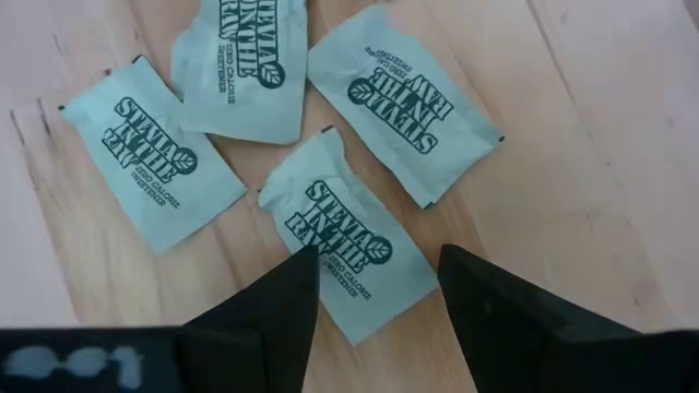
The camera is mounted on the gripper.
Best lateral move for the gripper to clear the green packet at 173,183: right.
Which way the green packet at 173,183 moves to reach the green-and-white Stevia packet at 377,75, left or right in the image: right.
Along the image's vertical axis, the green-and-white Stevia packet at 377,75 is displaced from the green packet at 173,183 in this direction: up.
